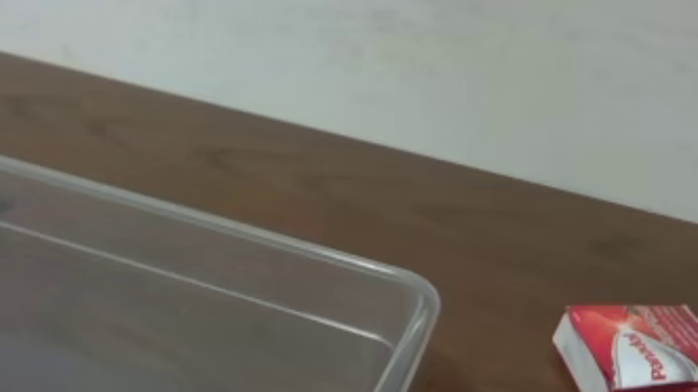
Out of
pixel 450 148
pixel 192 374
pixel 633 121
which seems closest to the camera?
pixel 192 374

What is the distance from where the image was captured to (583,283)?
46.1cm

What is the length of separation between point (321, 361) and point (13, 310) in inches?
6.49

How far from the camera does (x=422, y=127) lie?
616 millimetres

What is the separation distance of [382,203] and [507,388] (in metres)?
0.21

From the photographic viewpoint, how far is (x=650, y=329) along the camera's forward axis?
14.03 inches

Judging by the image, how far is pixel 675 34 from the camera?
1.670 feet

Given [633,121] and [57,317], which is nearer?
[57,317]

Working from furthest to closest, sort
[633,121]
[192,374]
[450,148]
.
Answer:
1. [450,148]
2. [633,121]
3. [192,374]

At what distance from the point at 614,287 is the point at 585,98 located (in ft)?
0.57

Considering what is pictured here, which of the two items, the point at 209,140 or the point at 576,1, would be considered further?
the point at 209,140

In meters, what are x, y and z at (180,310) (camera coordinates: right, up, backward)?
(-0.075, -0.053, -0.320)

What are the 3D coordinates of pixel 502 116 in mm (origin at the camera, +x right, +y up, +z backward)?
(134, 68, -583)

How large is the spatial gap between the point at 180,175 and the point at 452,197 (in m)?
0.21

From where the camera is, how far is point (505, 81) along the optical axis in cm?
57.0

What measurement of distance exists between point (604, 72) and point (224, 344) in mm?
382

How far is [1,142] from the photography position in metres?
0.58

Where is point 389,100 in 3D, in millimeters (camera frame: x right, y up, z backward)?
(38, 84, -616)

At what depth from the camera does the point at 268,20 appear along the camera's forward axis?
62.8 cm

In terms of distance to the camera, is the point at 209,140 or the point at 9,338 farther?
the point at 209,140

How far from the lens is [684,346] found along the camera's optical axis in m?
0.34

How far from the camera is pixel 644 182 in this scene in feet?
1.85

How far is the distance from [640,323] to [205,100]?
0.47 m
